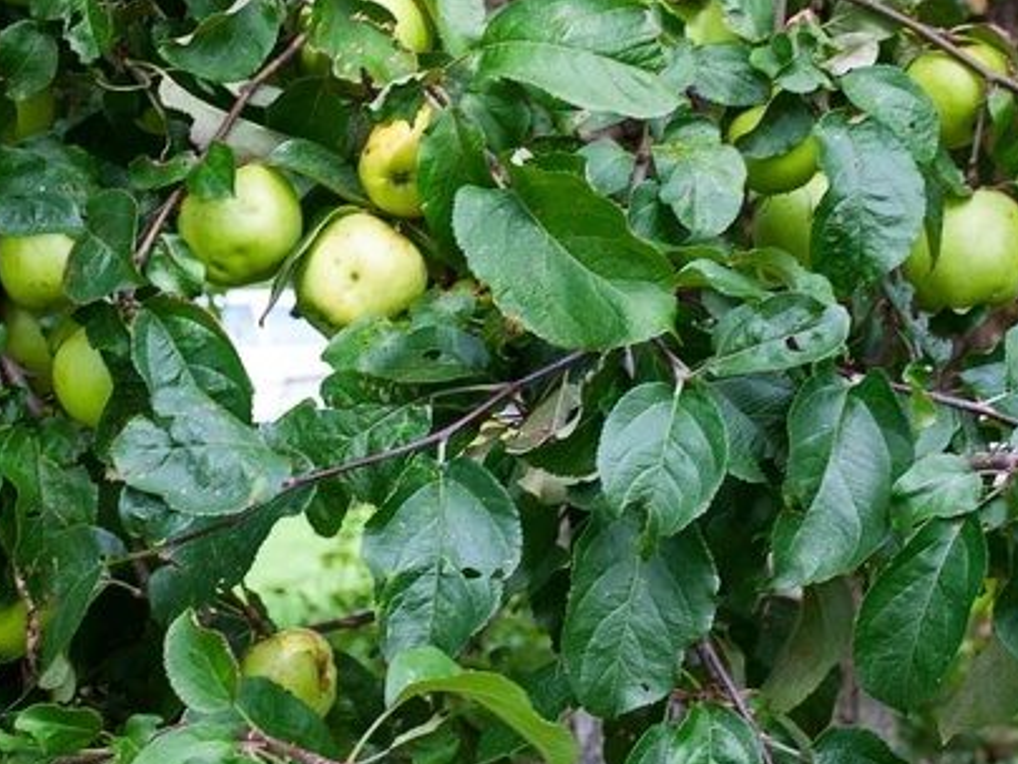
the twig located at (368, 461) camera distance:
105 centimetres
